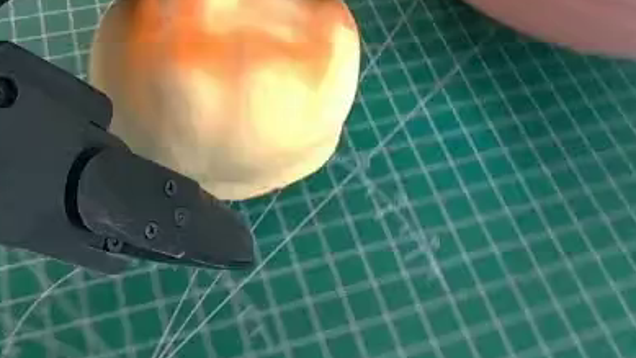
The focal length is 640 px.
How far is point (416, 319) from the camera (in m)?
0.17
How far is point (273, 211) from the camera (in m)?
0.19
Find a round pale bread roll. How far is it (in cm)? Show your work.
Position in the image: (229, 77)
Edge pixels: (91, 46), (347, 114)
Size in pixels = √((347 - 91)² + (114 - 46)²) = 265 px
Real size ≈ 5.8 cm
Depth = focal length × real size / size in pixels = 640 × 5.8 / 265 = 14.0 cm
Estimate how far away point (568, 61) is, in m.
0.23
